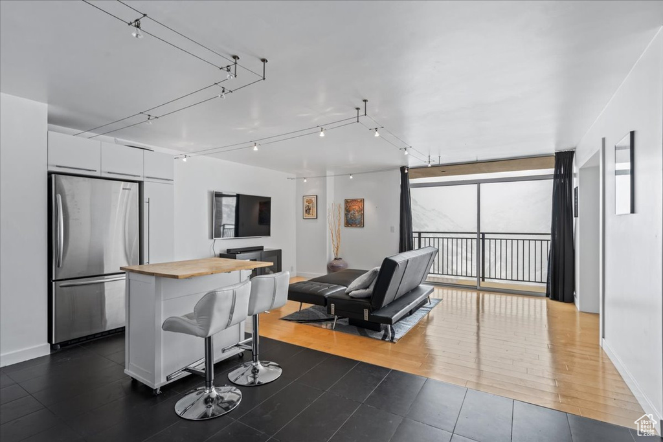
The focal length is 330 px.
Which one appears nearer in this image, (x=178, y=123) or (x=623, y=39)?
(x=623, y=39)

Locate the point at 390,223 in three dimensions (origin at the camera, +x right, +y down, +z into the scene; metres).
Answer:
(1.31, 0.06, 7.31)

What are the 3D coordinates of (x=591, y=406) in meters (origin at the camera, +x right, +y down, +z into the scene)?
(1.92, 1.37, 2.42)

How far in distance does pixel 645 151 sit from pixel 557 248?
3875 mm

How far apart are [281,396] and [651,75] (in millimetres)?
3522

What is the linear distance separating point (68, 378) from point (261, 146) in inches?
145

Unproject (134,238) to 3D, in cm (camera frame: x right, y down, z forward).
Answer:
(-258, 23, 429)

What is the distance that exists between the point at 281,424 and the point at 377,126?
3348mm

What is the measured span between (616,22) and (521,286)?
19.0 feet

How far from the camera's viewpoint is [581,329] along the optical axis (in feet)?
13.6

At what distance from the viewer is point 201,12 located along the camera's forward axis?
1910 millimetres

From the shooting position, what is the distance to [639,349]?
2471mm

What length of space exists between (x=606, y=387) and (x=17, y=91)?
584 cm

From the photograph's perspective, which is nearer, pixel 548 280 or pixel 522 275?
pixel 548 280

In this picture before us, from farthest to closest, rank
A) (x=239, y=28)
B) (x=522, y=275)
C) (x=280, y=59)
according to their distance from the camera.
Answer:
(x=522, y=275)
(x=280, y=59)
(x=239, y=28)

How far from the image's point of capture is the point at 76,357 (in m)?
3.36

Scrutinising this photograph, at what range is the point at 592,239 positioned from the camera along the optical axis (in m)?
4.90

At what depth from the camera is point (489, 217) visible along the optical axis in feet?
22.9

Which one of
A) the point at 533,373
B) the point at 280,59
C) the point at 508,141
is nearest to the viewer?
the point at 280,59

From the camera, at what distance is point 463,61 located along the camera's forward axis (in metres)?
2.50

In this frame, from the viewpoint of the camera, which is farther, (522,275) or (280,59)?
(522,275)

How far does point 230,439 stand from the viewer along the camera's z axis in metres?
2.06

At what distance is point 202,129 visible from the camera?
427 cm
